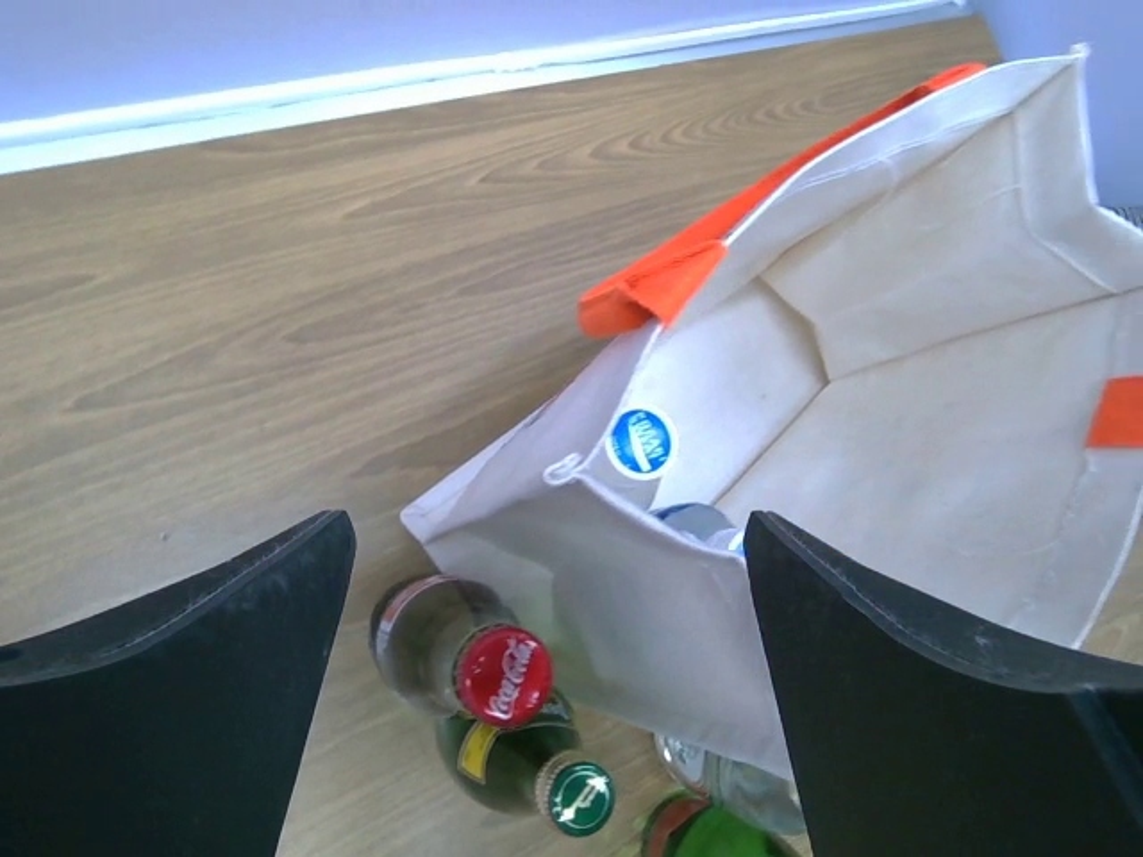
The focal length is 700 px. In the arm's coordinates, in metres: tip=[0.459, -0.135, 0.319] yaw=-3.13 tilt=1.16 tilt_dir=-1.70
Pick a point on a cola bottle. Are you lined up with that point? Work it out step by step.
Cola bottle: pixel (477, 643)
Spot straight below the gripper: (443, 573)
Error right in the image: about -0.003 m
Error up in the image: about -0.026 m
Image right, in the arm's axes = (cos(yaw), sin(yaw)) = (cos(-3.13), sin(-3.13)) = (-1.000, -0.012)
Image up, in the arm's axes = (-sin(yaw), cos(yaw)) = (0.012, -1.000)
Move = error right * image right + error up * image up = -0.003 * (-1.000, -0.012) + (-0.026) * (0.012, -1.000) = (0.003, 0.026) m
New position = tip + move = (0.459, -0.135) + (0.003, 0.026) = (0.462, -0.109) m
Length of the move = sqrt(0.003^2 + 0.026^2) = 0.026 m
Lined up (within 0.02 m)? 0.026 >= 0.02, so no
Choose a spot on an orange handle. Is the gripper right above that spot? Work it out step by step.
Orange handle: pixel (652, 286)
Spot straight below the gripper: (443, 573)
Error right in the image: about 0.045 m
Error up in the image: about 0.081 m
Image right, in the arm's axes = (cos(yaw), sin(yaw)) = (cos(-3.13), sin(-3.13)) = (-1.000, -0.012)
Image up, in the arm's axes = (-sin(yaw), cos(yaw)) = (0.012, -1.000)
Move = error right * image right + error up * image up = 0.045 * (-1.000, -0.012) + 0.081 * (0.012, -1.000) = (-0.044, -0.082) m
New position = tip + move = (0.459, -0.135) + (-0.044, -0.082) = (0.415, -0.217) m
Length of the move = sqrt((-0.044)^2 + (-0.082)^2) = 0.093 m
Lined up (within 0.02 m)? 0.093 >= 0.02, so no
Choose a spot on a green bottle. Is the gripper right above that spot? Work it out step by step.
Green bottle: pixel (525, 768)
Spot straight below the gripper: (443, 573)
Error right in the image: about 0.036 m
Error up in the image: about -0.077 m
Image right, in the arm's axes = (cos(yaw), sin(yaw)) = (cos(-3.13), sin(-3.13)) = (-1.000, -0.012)
Image up, in the arm's axes = (-sin(yaw), cos(yaw)) = (0.012, -1.000)
Move = error right * image right + error up * image up = 0.036 * (-1.000, -0.012) + (-0.077) * (0.012, -1.000) = (-0.037, 0.077) m
New position = tip + move = (0.459, -0.135) + (-0.037, 0.077) = (0.422, -0.058) m
Length of the move = sqrt((-0.037)^2 + 0.077^2) = 0.085 m
Lined up (within 0.02 m)? 0.085 >= 0.02, so no
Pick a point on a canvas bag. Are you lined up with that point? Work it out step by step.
Canvas bag: pixel (886, 349)
Spot straight below the gripper: (443, 573)
Error right in the image: about 0.295 m
Error up in the image: about 0.158 m
Image right, in the arm's axes = (cos(yaw), sin(yaw)) = (cos(-3.13), sin(-3.13)) = (-1.000, -0.012)
Image up, in the arm's axes = (-sin(yaw), cos(yaw)) = (0.012, -1.000)
Move = error right * image right + error up * image up = 0.295 * (-1.000, -0.012) + 0.158 * (0.012, -1.000) = (-0.293, -0.162) m
New position = tip + move = (0.459, -0.135) + (-0.293, -0.162) = (0.166, -0.297) m
Length of the move = sqrt((-0.293)^2 + (-0.162)^2) = 0.335 m
Lined up (within 0.02 m)? 0.335 >= 0.02, so no
